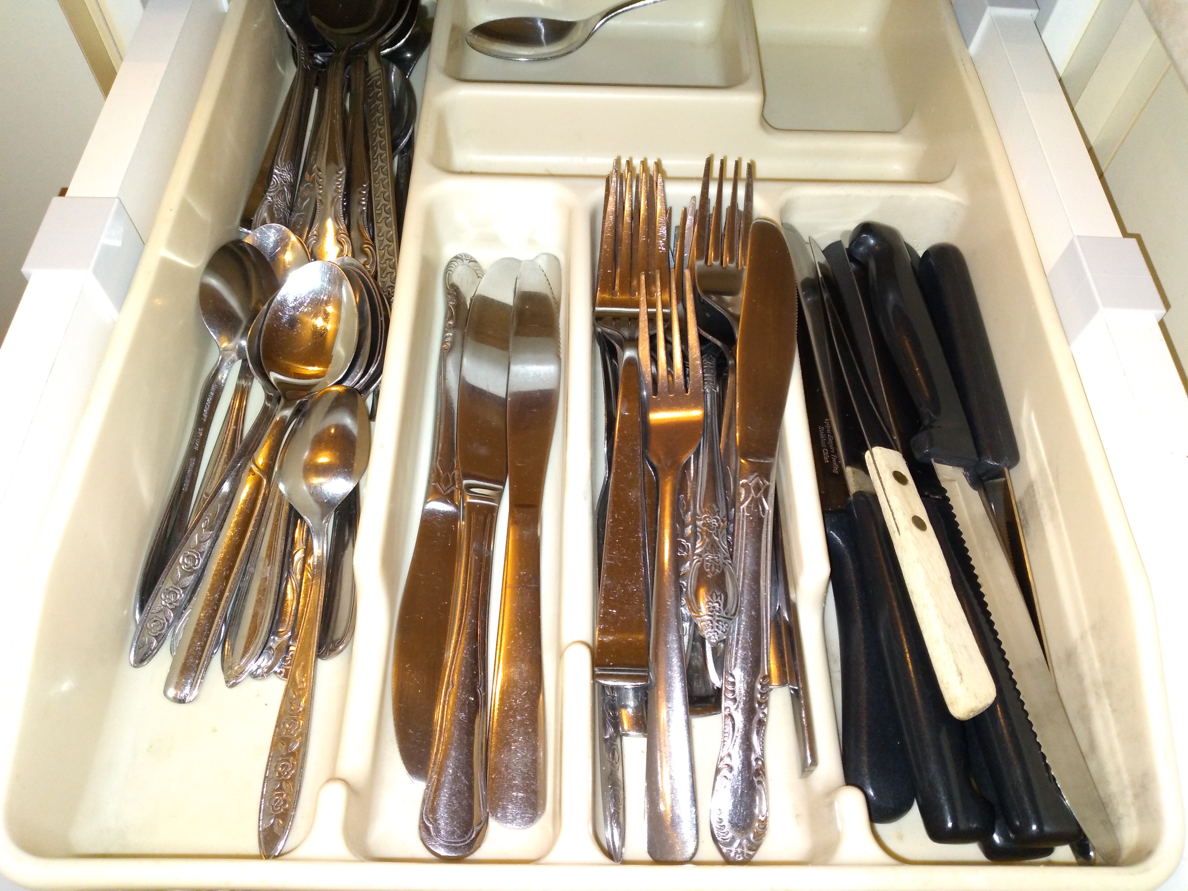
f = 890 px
1. farther from camera: the soup spoon near (288,377) or the butter knife near (752,542)?
(A) the soup spoon (B) the butter knife
(A) the soup spoon
2. I need to know if the stainless steel spoon near (315,498) is closer than 0.2 metres to the camera.
(A) No (B) Yes
(A) No
3. How much farther into the scene does the surface at (827,294) lie than the surface at (746,574)?
(A) 0.05 metres (B) 0.02 metres
(A) 0.05 metres
